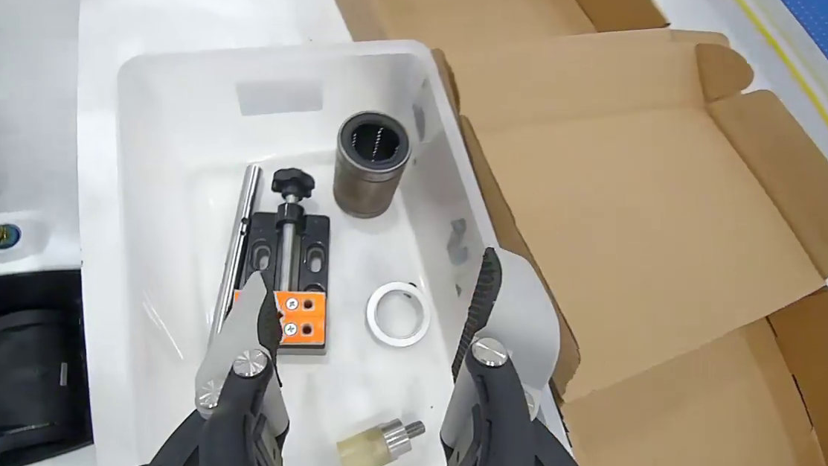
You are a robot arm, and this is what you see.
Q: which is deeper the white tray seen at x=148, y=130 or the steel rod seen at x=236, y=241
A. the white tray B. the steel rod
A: B
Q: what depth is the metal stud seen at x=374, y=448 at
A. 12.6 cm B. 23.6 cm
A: B
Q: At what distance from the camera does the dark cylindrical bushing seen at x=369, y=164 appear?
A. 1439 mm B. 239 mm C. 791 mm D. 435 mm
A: B
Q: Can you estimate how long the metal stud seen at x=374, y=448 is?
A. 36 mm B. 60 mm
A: B
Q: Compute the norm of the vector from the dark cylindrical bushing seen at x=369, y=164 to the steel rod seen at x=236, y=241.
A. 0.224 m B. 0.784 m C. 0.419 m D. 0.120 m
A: D
